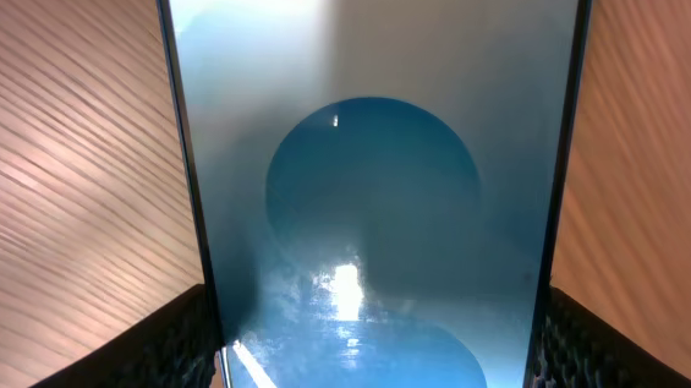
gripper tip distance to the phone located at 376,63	0.058m
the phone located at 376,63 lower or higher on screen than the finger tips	higher
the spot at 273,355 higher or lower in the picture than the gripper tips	lower
